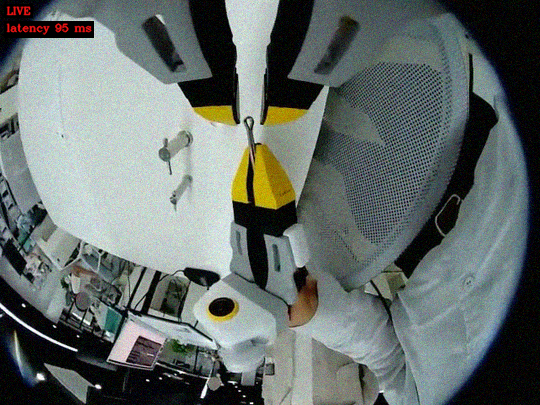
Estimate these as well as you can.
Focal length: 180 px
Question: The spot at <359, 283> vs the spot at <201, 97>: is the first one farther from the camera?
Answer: Yes.

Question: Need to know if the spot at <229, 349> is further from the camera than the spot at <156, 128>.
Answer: No.

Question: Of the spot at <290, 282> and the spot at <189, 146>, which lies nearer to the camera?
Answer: The spot at <290, 282>.

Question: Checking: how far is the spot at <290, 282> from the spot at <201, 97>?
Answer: 13.6 centimetres.

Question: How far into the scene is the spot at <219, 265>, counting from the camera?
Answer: 44.9 centimetres.

